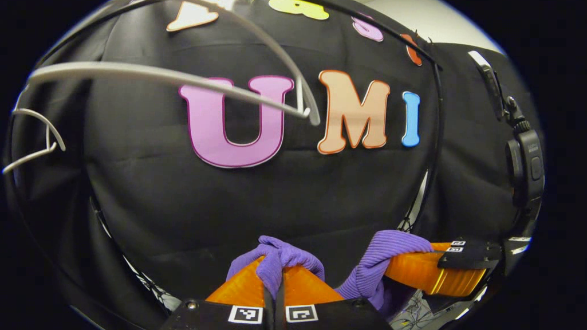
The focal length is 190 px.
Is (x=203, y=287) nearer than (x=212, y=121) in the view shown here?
No

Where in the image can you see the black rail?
[342, 9]

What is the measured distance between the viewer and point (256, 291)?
0.078 m

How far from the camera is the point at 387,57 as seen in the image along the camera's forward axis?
0.557m

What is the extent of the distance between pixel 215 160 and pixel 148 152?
19.2cm

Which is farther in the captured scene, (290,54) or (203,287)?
(203,287)

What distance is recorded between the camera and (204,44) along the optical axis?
35.5cm

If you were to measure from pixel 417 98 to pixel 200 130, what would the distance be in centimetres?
85.9

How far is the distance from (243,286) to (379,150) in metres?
0.659

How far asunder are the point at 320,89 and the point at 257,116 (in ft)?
0.672

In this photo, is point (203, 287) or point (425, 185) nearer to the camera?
point (203, 287)

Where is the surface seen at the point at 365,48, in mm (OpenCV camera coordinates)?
(284, -495, 515)

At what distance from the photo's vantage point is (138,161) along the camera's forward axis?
355 mm

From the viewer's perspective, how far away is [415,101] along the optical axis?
2.071ft

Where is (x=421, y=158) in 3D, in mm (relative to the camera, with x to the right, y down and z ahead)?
(621, -44, 729)

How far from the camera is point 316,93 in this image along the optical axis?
1.609ft

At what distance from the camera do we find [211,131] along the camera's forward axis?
42.7 cm

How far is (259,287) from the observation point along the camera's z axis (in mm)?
83

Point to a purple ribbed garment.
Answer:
(279,256)

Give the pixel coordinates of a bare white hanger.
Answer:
[164,73]
